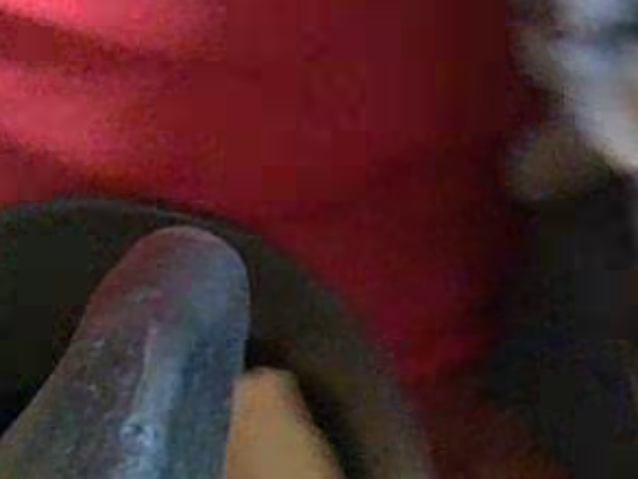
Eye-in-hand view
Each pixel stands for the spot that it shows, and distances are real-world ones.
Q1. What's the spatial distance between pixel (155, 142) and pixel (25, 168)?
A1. 0.055 m.

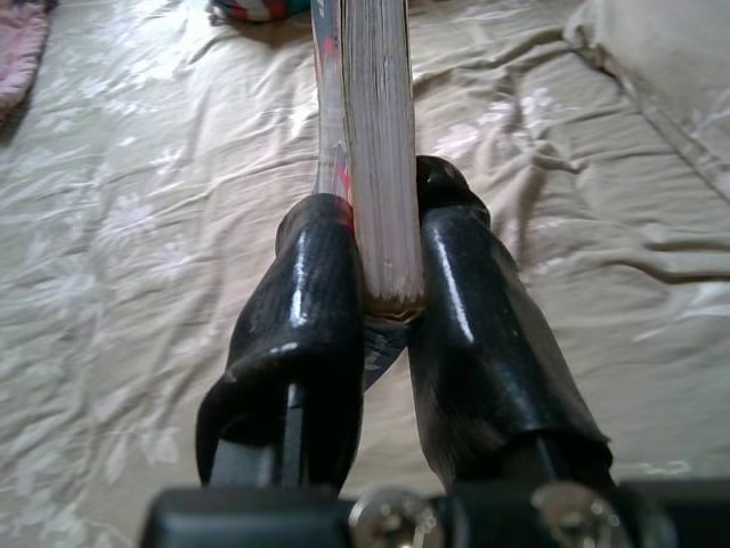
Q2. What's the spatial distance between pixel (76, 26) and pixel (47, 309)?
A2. 0.675 m.

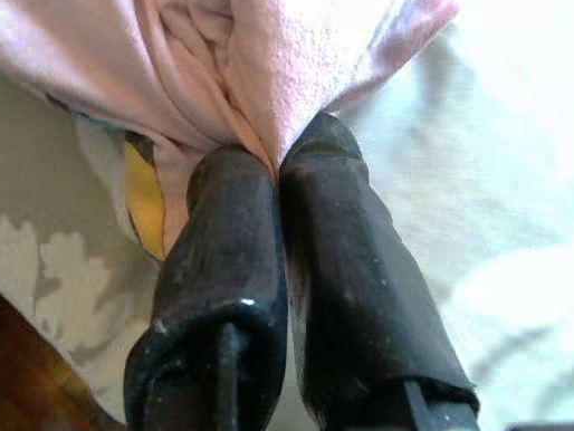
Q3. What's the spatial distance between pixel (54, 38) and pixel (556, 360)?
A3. 0.142 m.

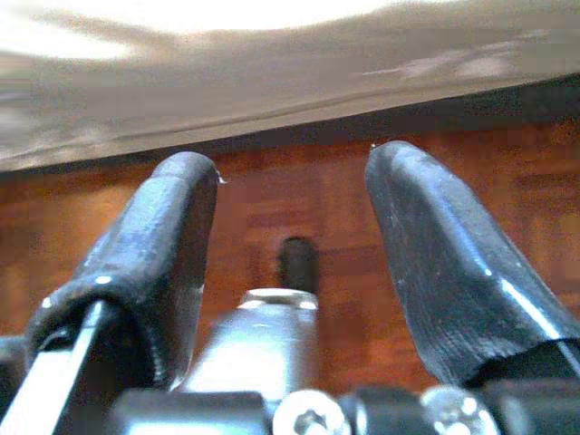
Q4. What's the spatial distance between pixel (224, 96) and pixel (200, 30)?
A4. 0.098 m.

